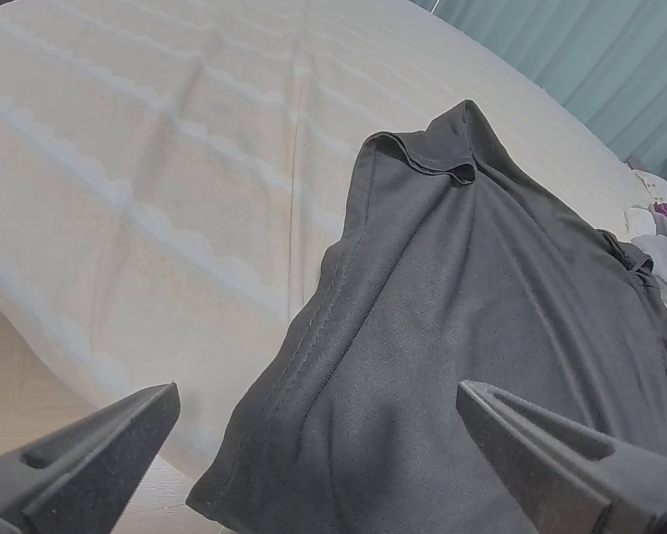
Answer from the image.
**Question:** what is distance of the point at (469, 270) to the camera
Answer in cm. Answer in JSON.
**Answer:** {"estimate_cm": 21.3}

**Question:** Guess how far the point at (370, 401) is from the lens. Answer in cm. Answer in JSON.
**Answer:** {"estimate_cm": 14.3}

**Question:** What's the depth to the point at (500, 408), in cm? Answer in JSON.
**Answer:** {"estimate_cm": 7.4}

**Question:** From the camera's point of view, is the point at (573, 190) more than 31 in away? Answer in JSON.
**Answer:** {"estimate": false}

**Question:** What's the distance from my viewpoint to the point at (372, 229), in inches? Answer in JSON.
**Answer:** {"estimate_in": 7.7}

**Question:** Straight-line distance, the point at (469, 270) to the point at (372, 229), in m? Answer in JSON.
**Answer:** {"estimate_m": 0.080}

